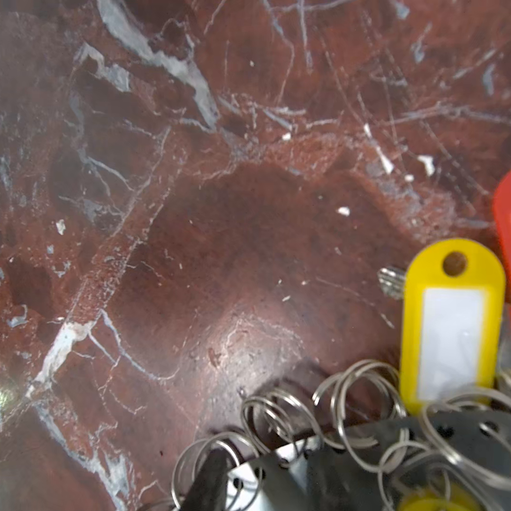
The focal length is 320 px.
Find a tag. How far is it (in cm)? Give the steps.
Position in the image: (455, 274)
Edge pixels: (449, 390), (457, 239)
Span in the image = √((457 − 449)² + (390 − 239)²) = 151 px
Physical span ≈ 3.7 cm
Depth = focal length × physical span ÷ span in the image = 320 × 3.7 ÷ 151 = 7.8 cm
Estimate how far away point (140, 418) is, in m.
0.128
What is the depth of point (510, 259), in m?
0.080
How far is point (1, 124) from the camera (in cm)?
16.1
